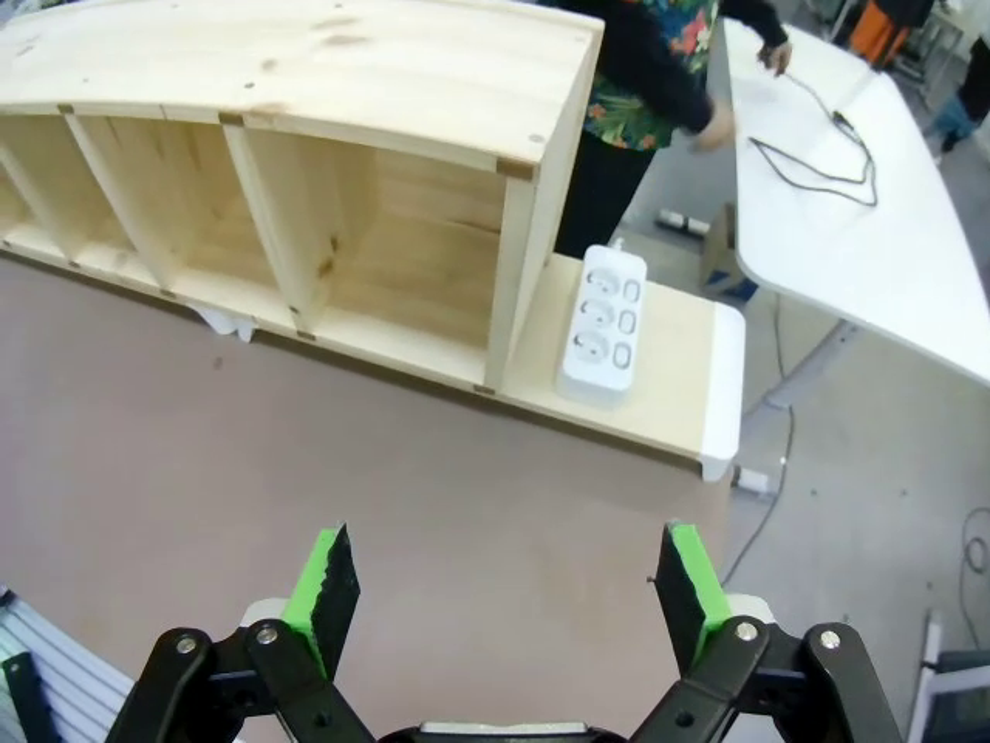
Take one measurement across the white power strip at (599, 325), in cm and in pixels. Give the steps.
Physical span ≈ 6.8 cm
Endpoints: (571, 319), (638, 334)
Span in the image = √((638 − 571)² + (334 − 319)²) = 69 px
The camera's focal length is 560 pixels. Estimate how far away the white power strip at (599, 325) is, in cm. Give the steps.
Distance from the camera = focal length × physical span ÷ span in the image = 560 × 6.8 ÷ 69 = 55.2 cm
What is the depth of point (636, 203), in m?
2.037
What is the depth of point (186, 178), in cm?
51.6
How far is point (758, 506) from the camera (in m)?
1.485
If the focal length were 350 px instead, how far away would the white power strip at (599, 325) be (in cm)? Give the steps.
Distance from the camera = focal length × physical span ÷ span in the image = 350 × 6.8 ÷ 69 = 34.5 cm
